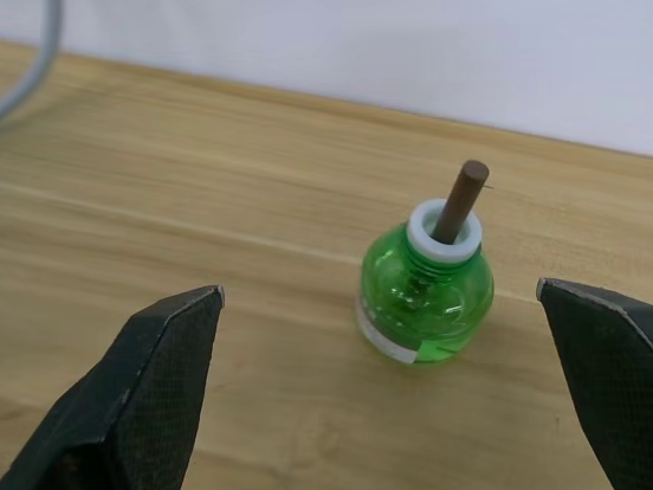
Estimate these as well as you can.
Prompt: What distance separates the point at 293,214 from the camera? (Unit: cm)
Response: 19.6 cm

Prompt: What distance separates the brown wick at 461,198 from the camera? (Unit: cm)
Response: 10.8 cm

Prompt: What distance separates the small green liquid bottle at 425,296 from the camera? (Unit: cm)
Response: 12.9 cm

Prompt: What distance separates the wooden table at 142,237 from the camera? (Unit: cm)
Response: 18.4 cm

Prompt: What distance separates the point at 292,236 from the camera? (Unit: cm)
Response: 19.0 cm

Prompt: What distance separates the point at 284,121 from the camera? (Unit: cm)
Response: 22.8 cm

